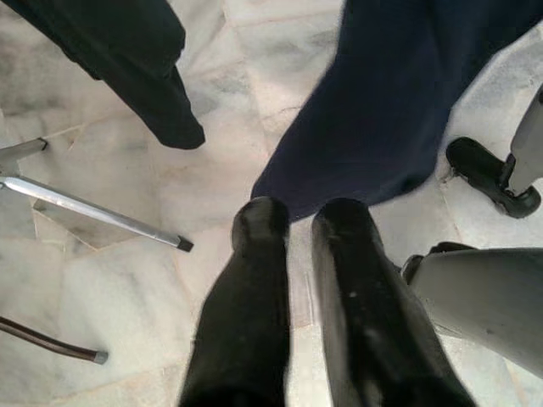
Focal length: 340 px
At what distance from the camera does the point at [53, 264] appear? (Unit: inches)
Looks like 33.1 in.
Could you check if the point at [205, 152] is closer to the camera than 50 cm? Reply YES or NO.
NO
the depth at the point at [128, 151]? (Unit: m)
Somewhere near 0.825 m.
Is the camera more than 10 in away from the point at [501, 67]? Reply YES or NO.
YES
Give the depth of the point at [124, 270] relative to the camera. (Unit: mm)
793 mm from the camera.
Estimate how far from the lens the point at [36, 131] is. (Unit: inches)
About 35.5 in.
